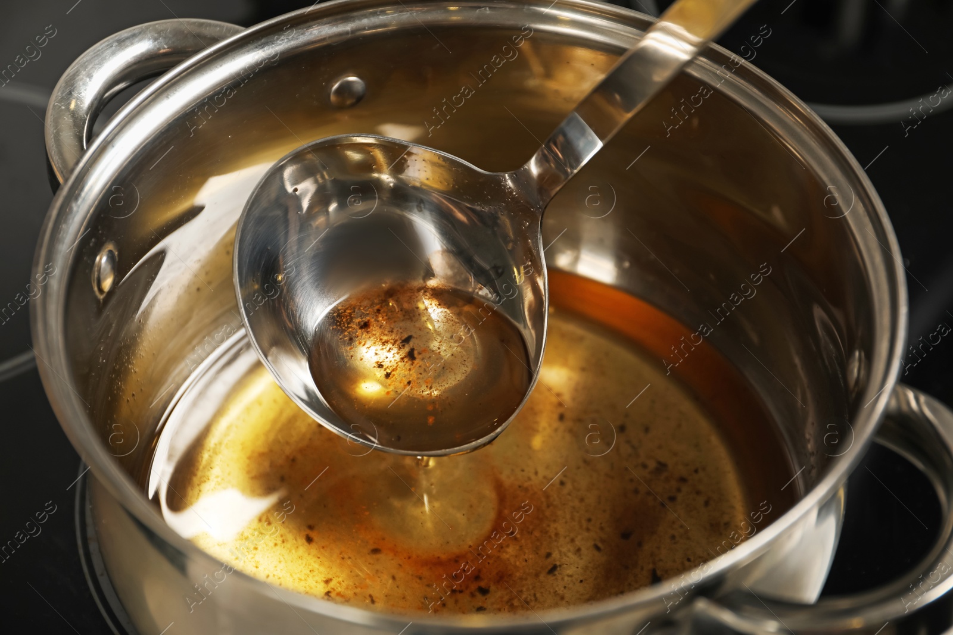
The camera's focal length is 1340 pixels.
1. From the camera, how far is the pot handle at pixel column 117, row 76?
I'd estimate 37.3 centimeters.
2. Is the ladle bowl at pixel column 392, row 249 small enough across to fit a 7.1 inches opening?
Yep
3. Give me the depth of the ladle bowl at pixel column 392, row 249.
About 41.5 centimeters.
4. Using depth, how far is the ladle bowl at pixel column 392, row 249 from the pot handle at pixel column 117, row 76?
I get 9.7 centimeters.
